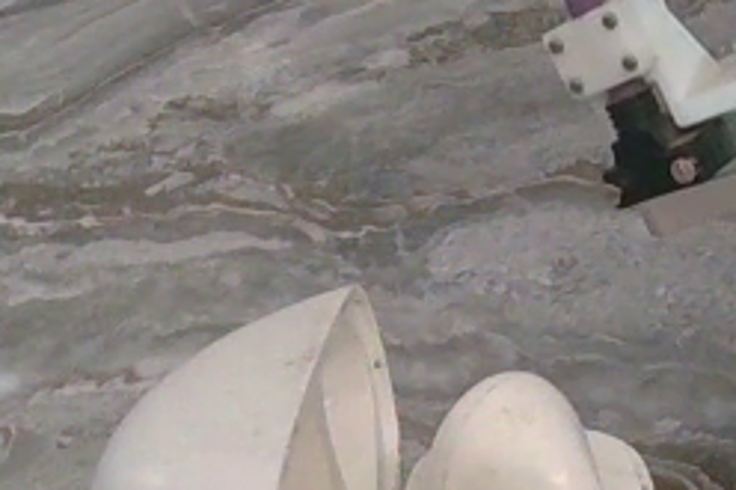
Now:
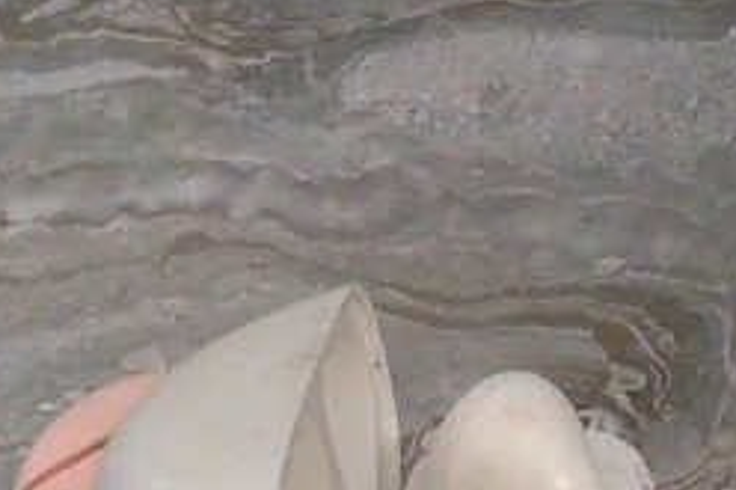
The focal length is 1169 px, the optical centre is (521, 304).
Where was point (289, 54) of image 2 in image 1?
[382, 229]
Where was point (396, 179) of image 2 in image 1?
[478, 345]
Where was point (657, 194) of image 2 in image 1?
[709, 362]
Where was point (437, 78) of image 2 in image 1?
[513, 253]
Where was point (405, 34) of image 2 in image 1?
[484, 211]
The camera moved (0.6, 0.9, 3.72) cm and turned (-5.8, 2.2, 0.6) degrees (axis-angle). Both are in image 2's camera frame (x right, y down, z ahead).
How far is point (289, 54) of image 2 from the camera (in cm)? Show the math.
Same point in image 1: (382, 229)
Lens distortion: small
With the camera's turn undone = (382, 229) rotated by (5.8, -2.2, -0.6) degrees = (333, 110)
Shift in y = 110 − 54 = 56 px
Pixels from centre = 110 − 304 = -194 px
Depth = (focal length × move down − pixels from centre × move ahead) ÷ shift = (1169 × 0.9 − (-194) × 3.72) ÷ 56 = (1052.1 − (-721.68)) ÷ 56 = 1773.78 ÷ 56 = 31.7 cm
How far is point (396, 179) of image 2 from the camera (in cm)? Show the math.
Same point in image 1: (478, 345)
Lens distortion: small
With the camera's turn undone = (478, 345) rotated by (5.8, -2.2, -0.6) degrees = (433, 227)
Shift in y = 227 − 179 = 48 px
Pixels from centre = 227 − 304 = -77 px
Depth = (focal length × move down − pixels from centre × move ahead) ÷ shift = (1169 × 0.9 − (-77) × 3.72) ÷ 48 = (1052.1 − (-286.44)) ÷ 48 = 1338.54 ÷ 48 = 27.9 cm
